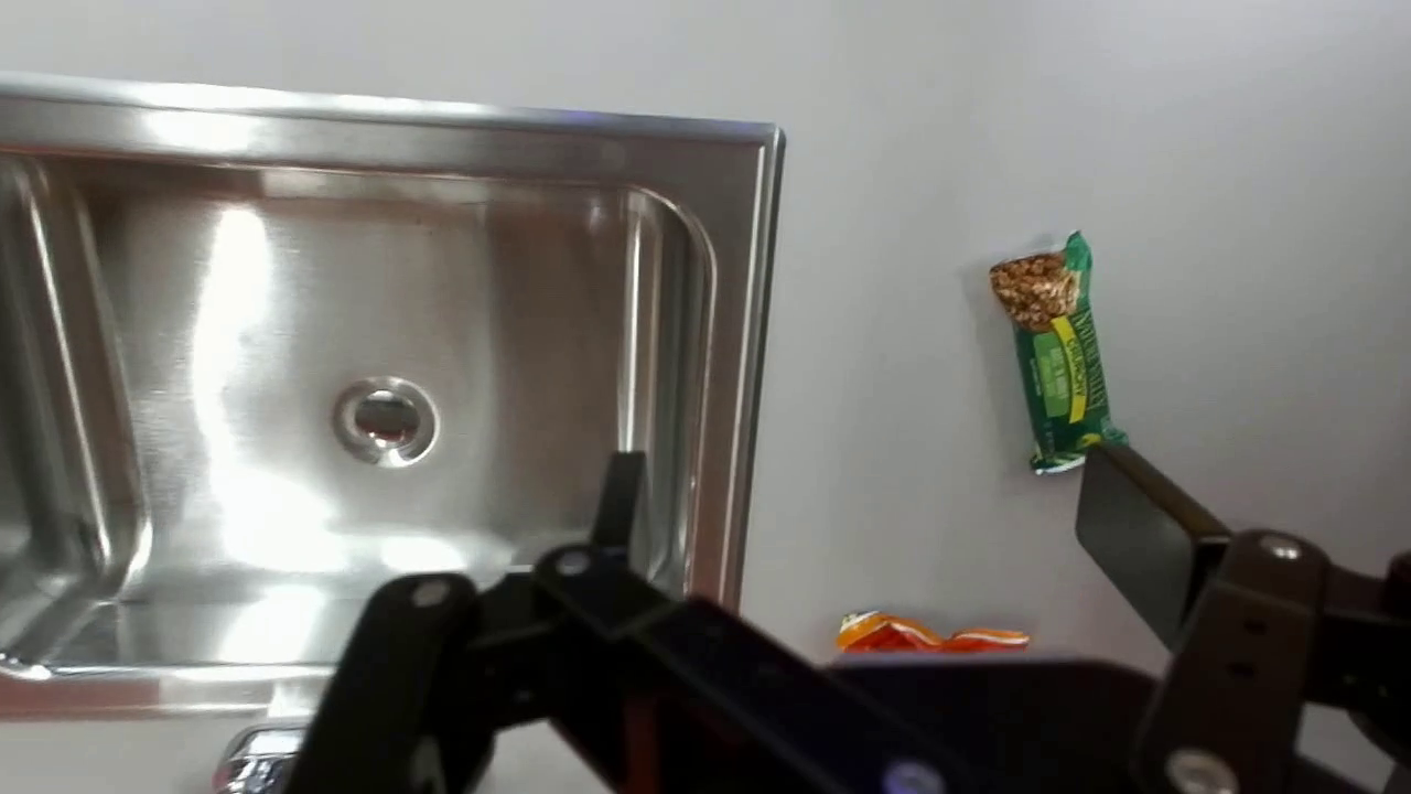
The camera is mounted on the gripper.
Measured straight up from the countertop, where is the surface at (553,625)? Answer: roughly 33.6 centimeters
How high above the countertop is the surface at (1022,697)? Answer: roughly 36.0 centimeters
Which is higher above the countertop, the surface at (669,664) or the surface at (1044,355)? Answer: the surface at (669,664)
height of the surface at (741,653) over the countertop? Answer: roughly 35.6 centimeters
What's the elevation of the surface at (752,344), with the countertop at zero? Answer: roughly 0.0 centimeters
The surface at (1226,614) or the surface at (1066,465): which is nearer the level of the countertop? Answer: the surface at (1066,465)
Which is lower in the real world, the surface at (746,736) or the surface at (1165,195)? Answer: the surface at (1165,195)
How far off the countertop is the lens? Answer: roughly 42.8 centimeters
